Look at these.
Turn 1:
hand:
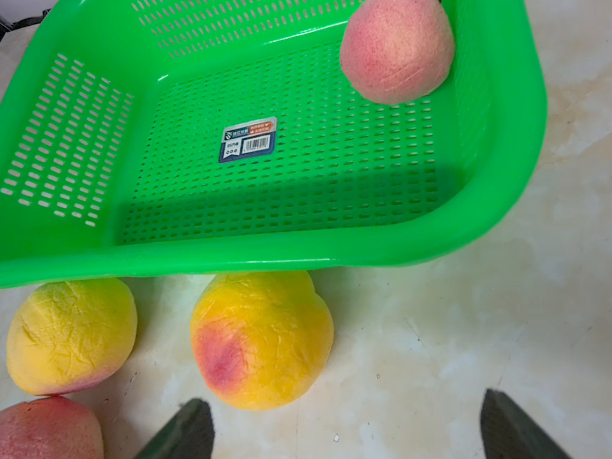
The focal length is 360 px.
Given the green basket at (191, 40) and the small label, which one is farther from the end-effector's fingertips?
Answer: green basket
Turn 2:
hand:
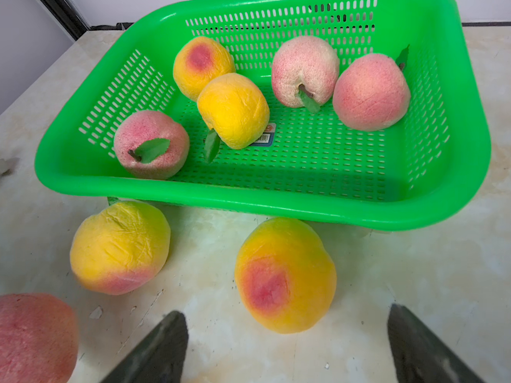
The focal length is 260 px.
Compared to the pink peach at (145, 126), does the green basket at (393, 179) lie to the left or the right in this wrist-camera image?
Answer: right
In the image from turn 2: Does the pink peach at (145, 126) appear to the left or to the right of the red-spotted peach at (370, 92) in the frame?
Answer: left
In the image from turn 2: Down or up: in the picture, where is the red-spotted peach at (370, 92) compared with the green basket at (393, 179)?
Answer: up
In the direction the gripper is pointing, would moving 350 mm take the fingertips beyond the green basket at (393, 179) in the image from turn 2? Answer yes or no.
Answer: Yes.
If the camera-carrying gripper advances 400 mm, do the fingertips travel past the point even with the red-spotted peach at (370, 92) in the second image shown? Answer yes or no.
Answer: Yes.
